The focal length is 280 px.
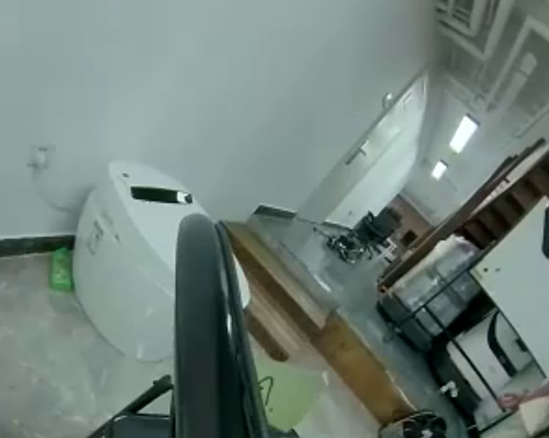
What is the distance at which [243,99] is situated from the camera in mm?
1404

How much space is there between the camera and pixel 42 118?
0.719 m

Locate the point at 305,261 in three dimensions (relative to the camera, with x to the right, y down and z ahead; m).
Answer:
(0.258, 0.346, 2.327)

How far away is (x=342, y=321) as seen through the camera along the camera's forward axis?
6.091 ft

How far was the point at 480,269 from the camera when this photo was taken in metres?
2.015

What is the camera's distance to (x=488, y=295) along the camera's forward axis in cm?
200.0

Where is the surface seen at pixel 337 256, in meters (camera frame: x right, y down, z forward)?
(0.753, 0.428, 3.378)

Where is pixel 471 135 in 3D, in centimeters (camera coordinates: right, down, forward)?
(261.0, -123.1, 357.5)

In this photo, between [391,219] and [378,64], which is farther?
[391,219]

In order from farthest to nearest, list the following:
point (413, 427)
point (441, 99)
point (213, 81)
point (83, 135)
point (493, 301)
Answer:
point (441, 99) → point (493, 301) → point (413, 427) → point (213, 81) → point (83, 135)

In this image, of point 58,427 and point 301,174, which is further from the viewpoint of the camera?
point 301,174

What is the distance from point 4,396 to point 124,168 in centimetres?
80.8

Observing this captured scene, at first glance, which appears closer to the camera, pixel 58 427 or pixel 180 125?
pixel 58 427

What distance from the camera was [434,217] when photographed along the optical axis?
6651 millimetres

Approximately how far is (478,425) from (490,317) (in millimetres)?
1043

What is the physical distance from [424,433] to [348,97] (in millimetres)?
2337

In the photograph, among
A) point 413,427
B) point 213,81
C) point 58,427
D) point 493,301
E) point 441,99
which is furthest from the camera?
point 441,99

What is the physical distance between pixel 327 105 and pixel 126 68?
149.2 cm

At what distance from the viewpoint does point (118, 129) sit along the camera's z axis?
981 mm

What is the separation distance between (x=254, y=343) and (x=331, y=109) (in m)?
1.728

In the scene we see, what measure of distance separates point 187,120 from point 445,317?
2774mm

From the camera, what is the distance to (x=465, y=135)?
370.2cm

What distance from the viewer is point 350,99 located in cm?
222.3
